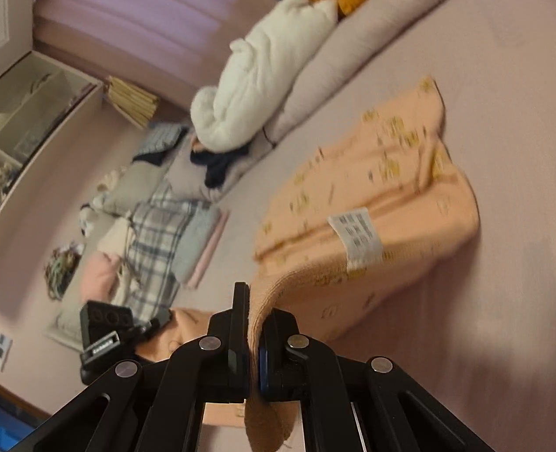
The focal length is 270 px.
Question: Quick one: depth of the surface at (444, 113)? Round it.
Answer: 22 cm

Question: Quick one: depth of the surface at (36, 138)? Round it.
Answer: 105 cm

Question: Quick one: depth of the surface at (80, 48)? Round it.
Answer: 112 cm

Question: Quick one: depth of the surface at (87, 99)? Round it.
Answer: 121 cm

